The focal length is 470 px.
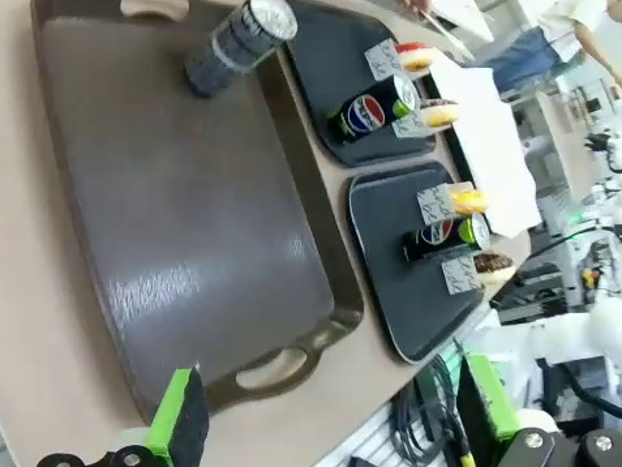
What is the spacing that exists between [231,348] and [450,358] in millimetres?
706

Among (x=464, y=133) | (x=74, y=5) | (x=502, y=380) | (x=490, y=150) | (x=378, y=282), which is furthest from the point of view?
(x=502, y=380)

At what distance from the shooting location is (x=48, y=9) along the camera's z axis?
0.335m

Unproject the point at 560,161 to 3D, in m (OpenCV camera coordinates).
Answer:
(1.501, -0.428, 2.559)

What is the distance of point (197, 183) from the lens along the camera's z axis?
0.421m

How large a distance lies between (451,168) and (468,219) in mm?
297

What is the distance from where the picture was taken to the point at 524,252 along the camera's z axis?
105.2cm

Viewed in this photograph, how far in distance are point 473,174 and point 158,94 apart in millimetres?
618

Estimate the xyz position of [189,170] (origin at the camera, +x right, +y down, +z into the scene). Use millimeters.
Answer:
(-110, -57, 418)

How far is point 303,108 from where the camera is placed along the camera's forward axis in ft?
1.860

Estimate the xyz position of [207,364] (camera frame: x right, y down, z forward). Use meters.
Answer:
(-0.086, 0.110, 0.380)

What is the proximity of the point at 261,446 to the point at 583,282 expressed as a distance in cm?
268.7

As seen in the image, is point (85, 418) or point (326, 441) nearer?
point (85, 418)

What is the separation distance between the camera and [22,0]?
32.5 centimetres

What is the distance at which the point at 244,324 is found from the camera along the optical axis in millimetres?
420

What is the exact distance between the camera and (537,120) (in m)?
2.843

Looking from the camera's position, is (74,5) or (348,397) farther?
(348,397)

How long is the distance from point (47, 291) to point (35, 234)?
0.140 ft

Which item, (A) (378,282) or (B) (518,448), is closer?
(B) (518,448)

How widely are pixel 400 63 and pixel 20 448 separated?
2.308 feet

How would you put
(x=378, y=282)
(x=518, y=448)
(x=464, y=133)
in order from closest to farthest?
(x=518, y=448) < (x=378, y=282) < (x=464, y=133)

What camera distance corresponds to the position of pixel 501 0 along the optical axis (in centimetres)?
375.8

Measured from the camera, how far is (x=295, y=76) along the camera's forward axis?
572 millimetres
